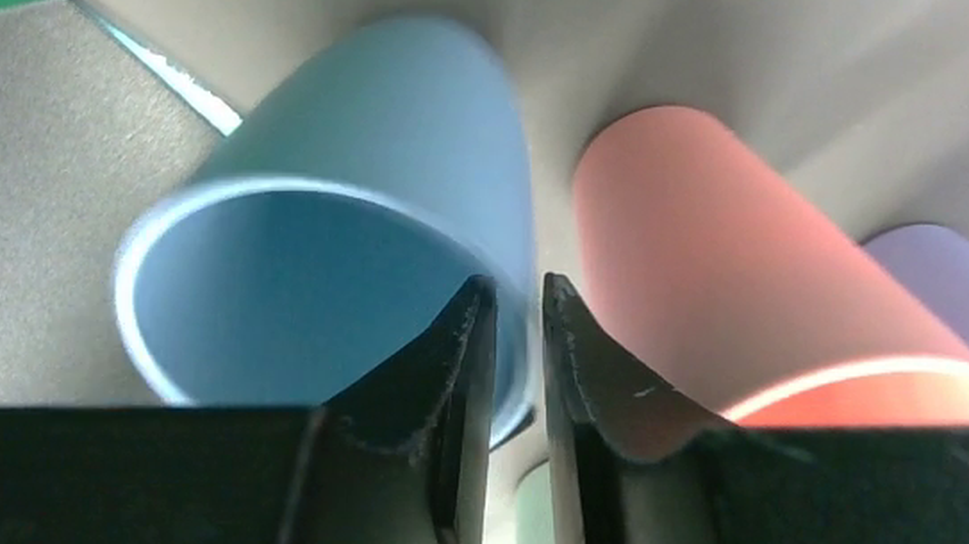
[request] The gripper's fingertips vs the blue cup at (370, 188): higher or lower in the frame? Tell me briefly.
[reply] The gripper's fingertips are lower in the frame.
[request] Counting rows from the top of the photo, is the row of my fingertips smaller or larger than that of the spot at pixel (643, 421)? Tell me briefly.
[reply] The row number is smaller for the fingertips.
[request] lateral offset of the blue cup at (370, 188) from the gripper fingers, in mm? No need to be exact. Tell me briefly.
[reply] Something like 24 millimetres left.
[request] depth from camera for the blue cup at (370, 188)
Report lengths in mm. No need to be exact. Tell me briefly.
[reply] Estimated at 113 millimetres.
